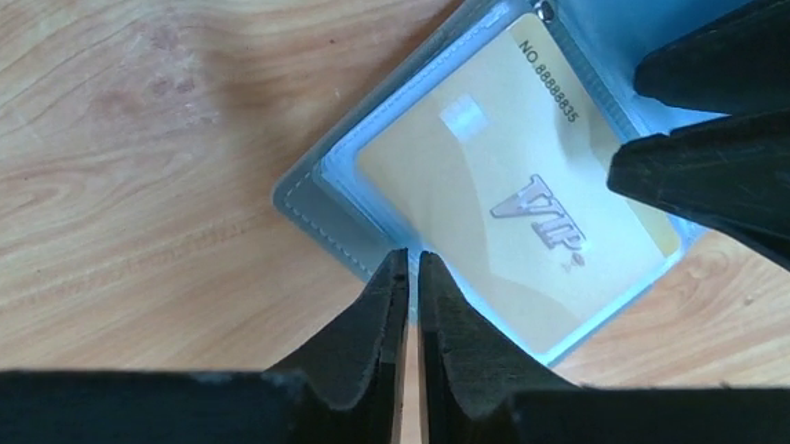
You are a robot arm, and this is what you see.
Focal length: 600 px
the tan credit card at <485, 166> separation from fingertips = 31mm
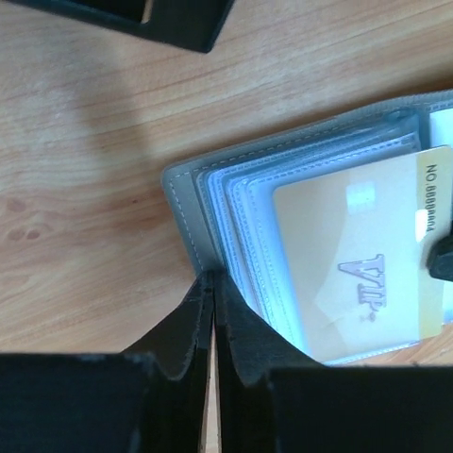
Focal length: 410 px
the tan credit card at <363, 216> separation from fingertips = 56mm
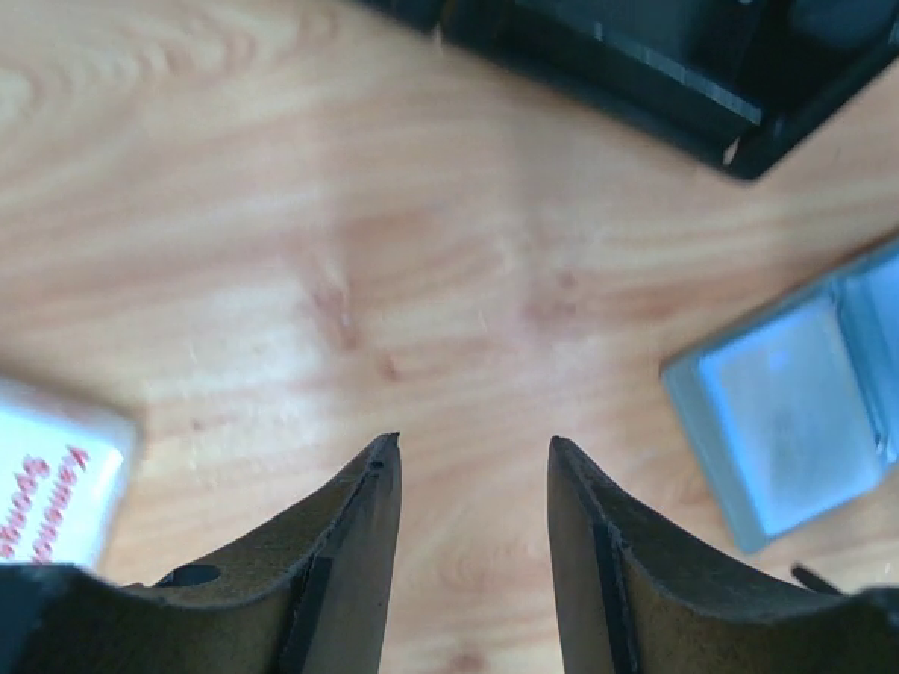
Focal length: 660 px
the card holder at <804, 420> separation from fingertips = 193mm
